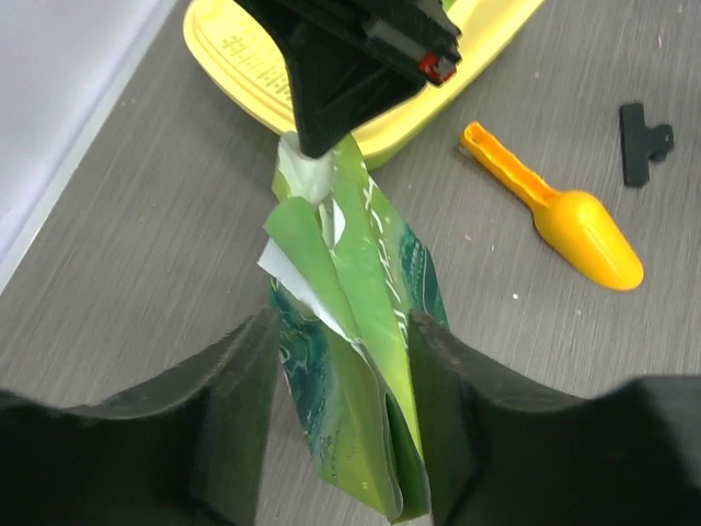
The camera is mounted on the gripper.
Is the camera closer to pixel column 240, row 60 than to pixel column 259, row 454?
no
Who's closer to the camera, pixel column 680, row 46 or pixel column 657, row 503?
pixel column 657, row 503
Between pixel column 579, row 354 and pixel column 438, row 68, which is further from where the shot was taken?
pixel column 579, row 354
